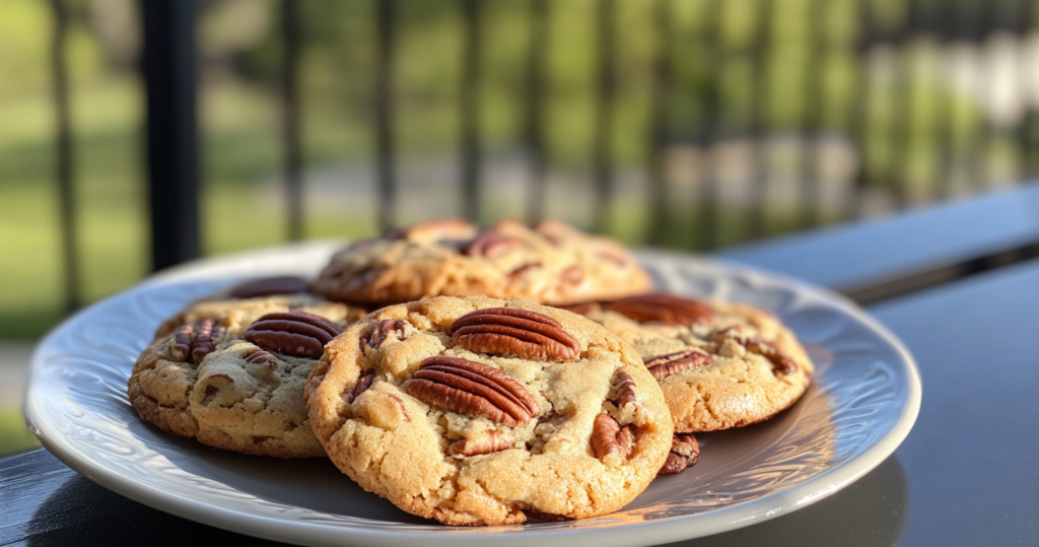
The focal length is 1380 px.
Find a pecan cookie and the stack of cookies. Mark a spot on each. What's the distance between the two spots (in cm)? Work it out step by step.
Pecan cookie: pixel (490, 412), depth ≈ 29.6 cm
Stack of cookies: pixel (472, 371), depth ≈ 30.0 cm
Gap across the image ≈ 0.9 cm
Depth gap = 30.0 - 29.6 = 0.4 cm
Total distance = √(gap across the image² + depth gap²) = √(0.9² + 0.4²) = 1.0 cm
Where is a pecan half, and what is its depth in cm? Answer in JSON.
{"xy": [473, 390], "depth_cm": 29.6}
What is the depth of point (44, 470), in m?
0.325
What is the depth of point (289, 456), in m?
0.312
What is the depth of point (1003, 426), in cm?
36.4
